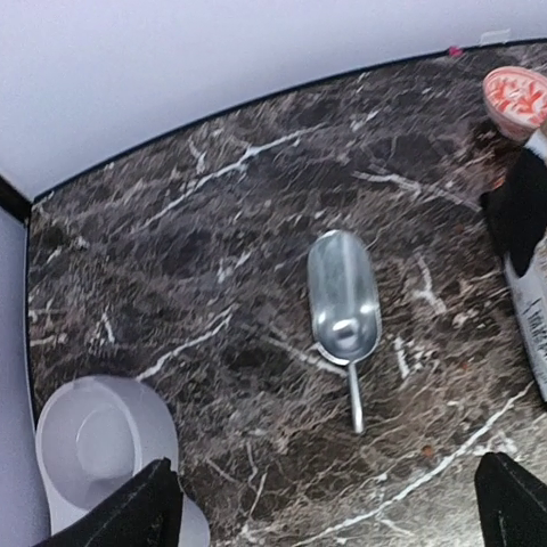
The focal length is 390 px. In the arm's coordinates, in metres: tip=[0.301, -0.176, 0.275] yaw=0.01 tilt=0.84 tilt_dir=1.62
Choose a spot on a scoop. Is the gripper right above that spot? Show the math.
Scoop: at (342, 284)
Where the gripper would land: (344, 453)
Offset right in the picture ≈ 0.003 m
Offset up in the picture ≈ 0.142 m
Picture right, in the arm's axes = (cos(yaw), sin(yaw)) = (cos(0.01), sin(0.01)) = (1.000, 0.010)
Picture up, in the arm's axes = (-sin(yaw), cos(yaw)) = (-0.010, 1.000)
Move = offset right × picture right + offset up × picture up = 0.003 × (1.000, 0.010) + 0.142 × (-0.010, 1.000) = (0.002, 0.142) m
Target = tip + move = (0.301, -0.176) + (0.002, 0.142) = (0.303, -0.034) m
Length of the move = √(0.002² + 0.142²) = 0.142 m
Lined up (within 0.02 m)? 0.142 ≥ 0.02, so no
